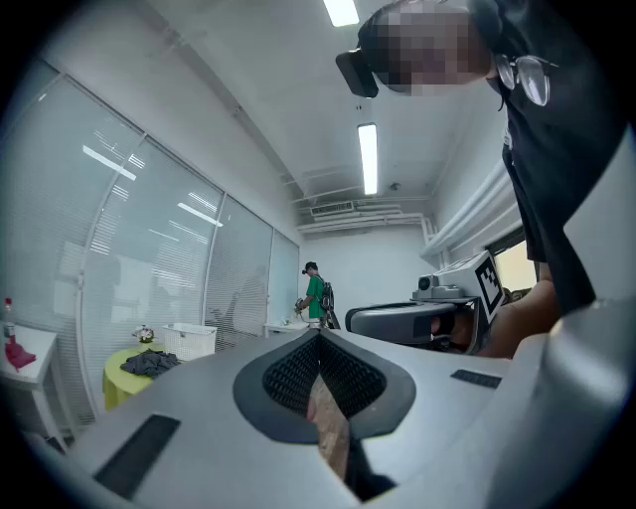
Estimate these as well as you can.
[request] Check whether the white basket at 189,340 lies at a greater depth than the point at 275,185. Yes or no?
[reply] No
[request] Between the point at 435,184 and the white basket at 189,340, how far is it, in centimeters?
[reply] Around 405.7 centimeters
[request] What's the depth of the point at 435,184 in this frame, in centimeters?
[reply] Around 233.9 centimeters
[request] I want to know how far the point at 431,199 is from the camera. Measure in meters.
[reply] Around 2.592 meters
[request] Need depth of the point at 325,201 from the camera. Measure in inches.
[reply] Around 131.4 inches
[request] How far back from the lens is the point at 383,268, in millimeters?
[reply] Around 2959 millimeters
